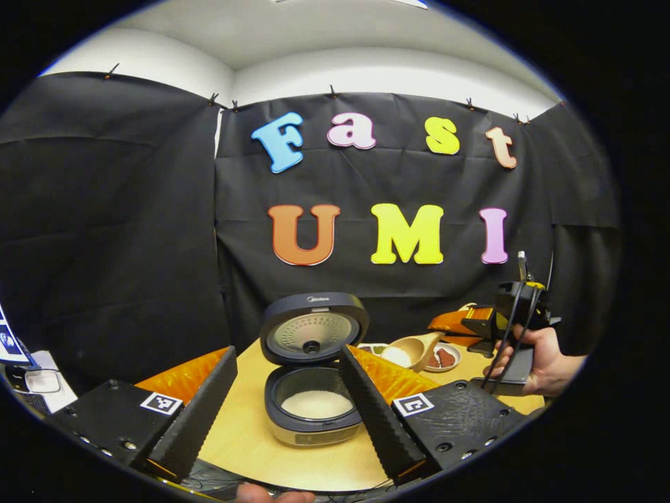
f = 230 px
(1) Could you check if the spot at pixel (434, 151) is closer to the camera than 60 cm?
Solution: No
(2) Is the spot at pixel (264, 291) more distant from the camera than 130 cm?
Solution: No
(3) What's the range from the camera to the spot at pixel (185, 102), in centimeters?
Solution: 64.5
(4) What's the camera depth reading for the spot at pixel (248, 185), in centimeters?
Solution: 95.9
(5) At what distance from the camera does the spot at pixel (347, 128) appear, in centimeters?
Solution: 90.1
(6) depth of the spot at pixel (319, 271)
I need it in centimeters.
Solution: 97.5
(7) Where along the depth axis is the spot at pixel (213, 258), counting from the camera, in centimeters?
Solution: 93.5
(8) So how far is the spot at pixel (213, 258) from the spot at pixel (264, 291), in centimeters?
Solution: 30.4
